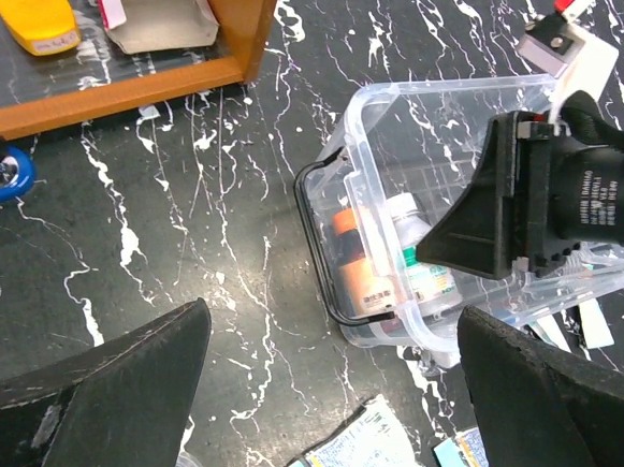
tool tip to the white bottle at (433, 285) along axis	11.6 centimeters
lateral correction for the white bottle at (433, 285)	right
